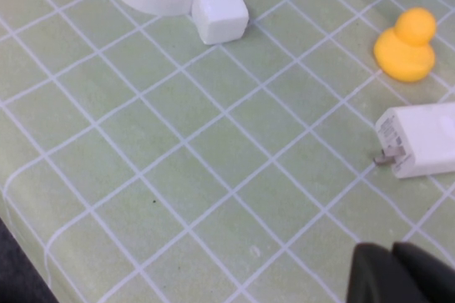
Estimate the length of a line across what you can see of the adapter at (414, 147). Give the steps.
Physical span ~ 5.0 cm
Edges: (414, 106), (414, 176)
Span in the image = 176 - 106 = 70 px
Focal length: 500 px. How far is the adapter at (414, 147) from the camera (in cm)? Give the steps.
Depth = focal length * physical span / span in the image = 500 * 5.0 / 70 = 35.7 cm
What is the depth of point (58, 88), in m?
0.365
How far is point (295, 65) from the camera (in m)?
0.405
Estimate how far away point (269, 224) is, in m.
0.333
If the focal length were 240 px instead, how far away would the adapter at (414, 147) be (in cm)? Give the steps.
Depth = focal length * physical span / span in the image = 240 * 5.0 / 70 = 17.1 cm
